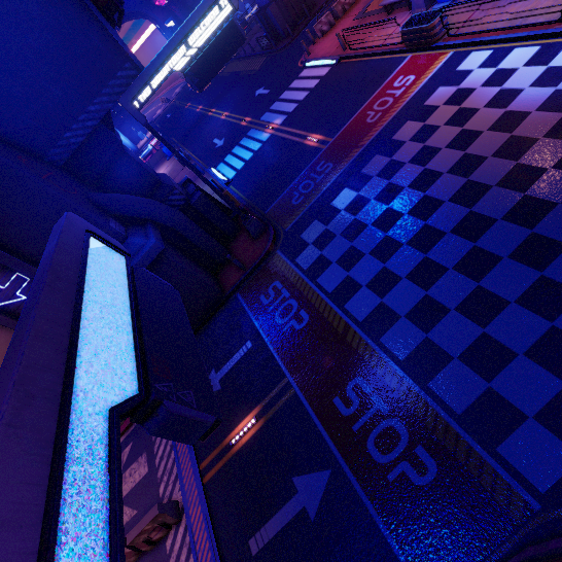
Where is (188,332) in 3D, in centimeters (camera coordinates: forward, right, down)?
(404, -111, 64)

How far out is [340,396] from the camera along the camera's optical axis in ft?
29.0

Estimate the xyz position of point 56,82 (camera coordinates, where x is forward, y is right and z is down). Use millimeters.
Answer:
(11251, -7190, -6328)

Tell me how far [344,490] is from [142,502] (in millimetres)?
8046

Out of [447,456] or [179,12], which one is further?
[179,12]

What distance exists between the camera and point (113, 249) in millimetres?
4579

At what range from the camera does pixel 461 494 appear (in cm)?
607

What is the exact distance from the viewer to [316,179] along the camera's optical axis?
51.4ft

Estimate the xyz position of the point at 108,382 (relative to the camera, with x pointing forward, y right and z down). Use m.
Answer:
(2.43, -1.25, 0.75)

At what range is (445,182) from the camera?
1060 cm

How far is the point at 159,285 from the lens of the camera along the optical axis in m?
4.59

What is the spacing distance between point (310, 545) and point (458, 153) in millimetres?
12112

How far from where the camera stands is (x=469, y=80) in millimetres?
12538

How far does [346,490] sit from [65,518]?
24.6ft

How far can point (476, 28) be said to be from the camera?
45.2 feet

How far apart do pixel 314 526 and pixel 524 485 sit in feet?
15.0

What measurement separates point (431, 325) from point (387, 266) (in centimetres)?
260

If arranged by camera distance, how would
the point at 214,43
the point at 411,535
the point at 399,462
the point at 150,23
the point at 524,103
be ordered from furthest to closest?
the point at 150,23 > the point at 214,43 > the point at 524,103 > the point at 399,462 > the point at 411,535

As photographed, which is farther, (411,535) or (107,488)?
(411,535)

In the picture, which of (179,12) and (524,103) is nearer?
(524,103)

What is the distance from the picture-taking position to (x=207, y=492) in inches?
391

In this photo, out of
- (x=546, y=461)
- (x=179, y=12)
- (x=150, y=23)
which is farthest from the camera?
(x=150, y=23)

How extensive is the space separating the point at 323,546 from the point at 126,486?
29.3ft
